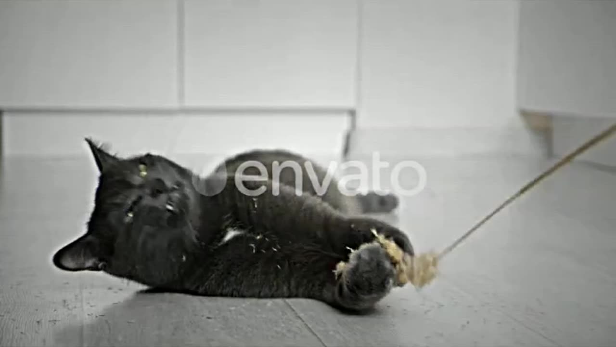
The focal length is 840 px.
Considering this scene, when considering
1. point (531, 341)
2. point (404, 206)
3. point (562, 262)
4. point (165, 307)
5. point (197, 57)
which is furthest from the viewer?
point (197, 57)

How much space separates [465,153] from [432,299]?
5.33ft

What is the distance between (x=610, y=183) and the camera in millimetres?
2088

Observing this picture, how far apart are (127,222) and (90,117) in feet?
6.25

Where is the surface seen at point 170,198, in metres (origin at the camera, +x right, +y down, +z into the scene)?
(-0.16, 0.03, 0.98)

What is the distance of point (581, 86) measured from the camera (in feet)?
5.43

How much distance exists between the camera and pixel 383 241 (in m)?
0.92

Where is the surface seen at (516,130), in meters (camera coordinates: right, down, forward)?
(0.58, -0.12, 2.35)

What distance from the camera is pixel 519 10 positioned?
49.3 inches

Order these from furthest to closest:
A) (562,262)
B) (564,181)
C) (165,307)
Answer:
(564,181) > (562,262) > (165,307)

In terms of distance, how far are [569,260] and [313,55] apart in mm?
1564

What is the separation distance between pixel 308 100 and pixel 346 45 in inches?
12.5

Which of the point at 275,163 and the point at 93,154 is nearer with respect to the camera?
the point at 93,154

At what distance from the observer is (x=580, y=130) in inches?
82.3

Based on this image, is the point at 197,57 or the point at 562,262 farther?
the point at 197,57

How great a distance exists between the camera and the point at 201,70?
2.68 metres

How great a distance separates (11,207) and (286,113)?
1.17 metres

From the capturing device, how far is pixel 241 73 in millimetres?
2723

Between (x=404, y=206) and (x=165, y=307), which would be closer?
(x=165, y=307)

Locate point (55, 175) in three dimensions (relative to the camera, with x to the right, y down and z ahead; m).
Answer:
(-0.72, 0.01, 2.40)

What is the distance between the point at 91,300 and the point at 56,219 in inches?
27.1

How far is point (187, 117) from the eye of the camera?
275cm

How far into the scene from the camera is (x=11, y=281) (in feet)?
3.73
